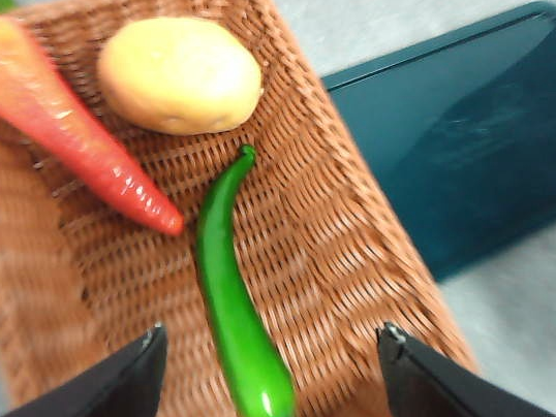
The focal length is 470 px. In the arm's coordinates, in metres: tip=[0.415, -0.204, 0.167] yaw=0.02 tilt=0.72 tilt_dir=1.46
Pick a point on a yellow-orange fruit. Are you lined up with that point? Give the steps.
Yellow-orange fruit: pixel (181, 74)
Going straight down, the gripper lands at: (252, 373)
Gap right in the picture: about -0.040 m
Gap up in the picture: about 0.150 m
Picture right, in the arm's axes = (cos(yaw), sin(yaw)) = (cos(0.02), sin(0.02)) = (1.000, 0.020)
Picture up, in the arm's axes = (-sin(yaw), cos(yaw)) = (-0.020, 1.000)
Move = gap right * picture right + gap up * picture up = -0.040 * (1.000, 0.020) + 0.150 * (-0.020, 1.000) = (-0.043, 0.149) m
Goal = tip + move = (0.415, -0.204) + (-0.043, 0.149) = (0.372, -0.055) m
Length of the move = sqrt((-0.043)^2 + 0.149^2) = 0.155 m
Lined up (within 0.02 m)? 0.155 >= 0.02, so no
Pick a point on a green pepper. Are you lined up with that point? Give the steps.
Green pepper: pixel (237, 318)
Going straight down, the gripper lands at: (252, 373)
Gap right in the picture: about -0.007 m
Gap up in the picture: about 0.027 m
Picture right, in the arm's axes = (cos(yaw), sin(yaw)) = (cos(0.02), sin(0.02)) = (1.000, 0.020)
Picture up, in the arm's axes = (-sin(yaw), cos(yaw)) = (-0.020, 1.000)
Move = gap right * picture right + gap up * picture up = -0.007 * (1.000, 0.020) + 0.027 * (-0.020, 1.000) = (-0.008, 0.027) m
Goal = tip + move = (0.415, -0.204) + (-0.008, 0.027) = (0.407, -0.177) m
Length of the move = sqrt((-0.008)^2 + 0.027^2) = 0.028 m
Lined up (within 0.02 m)? 0.028 >= 0.02, so no
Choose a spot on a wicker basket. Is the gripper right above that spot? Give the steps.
Wicker basket: pixel (349, 234)
Going straight down, the gripper lands at: (252, 373)
Gap right in the picture: about 0.053 m
Gap up in the picture: about 0.074 m
Picture right, in the arm's axes = (cos(yaw), sin(yaw)) = (cos(0.02), sin(0.02)) = (1.000, 0.020)
Picture up, in the arm's axes = (-sin(yaw), cos(yaw)) = (-0.020, 1.000)
Move = gap right * picture right + gap up * picture up = 0.053 * (1.000, 0.020) + 0.074 * (-0.020, 1.000) = (0.052, 0.075) m
Goal = tip + move = (0.415, -0.204) + (0.052, 0.075) = (0.467, -0.129) m
Length of the move = sqrt(0.052^2 + 0.075^2) = 0.091 m
Lined up (within 0.02 m)? 0.091 >= 0.02, so no
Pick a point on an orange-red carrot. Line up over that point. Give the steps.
Orange-red carrot: pixel (61, 121)
Going straight down, the gripper lands at: (252, 373)
Gap right in the picture: about -0.097 m
Gap up in the picture: about 0.119 m
Picture right, in the arm's axes = (cos(yaw), sin(yaw)) = (cos(0.02), sin(0.02)) = (1.000, 0.020)
Picture up, in the arm's axes = (-sin(yaw), cos(yaw)) = (-0.020, 1.000)
Move = gap right * picture right + gap up * picture up = -0.097 * (1.000, 0.020) + 0.119 * (-0.020, 1.000) = (-0.099, 0.117) m
Goal = tip + move = (0.415, -0.204) + (-0.099, 0.117) = (0.316, -0.087) m
Length of the move = sqrt((-0.099)^2 + 0.117^2) = 0.153 m
Lined up before the move (within 0.02 m)? 0.153 >= 0.02, so no
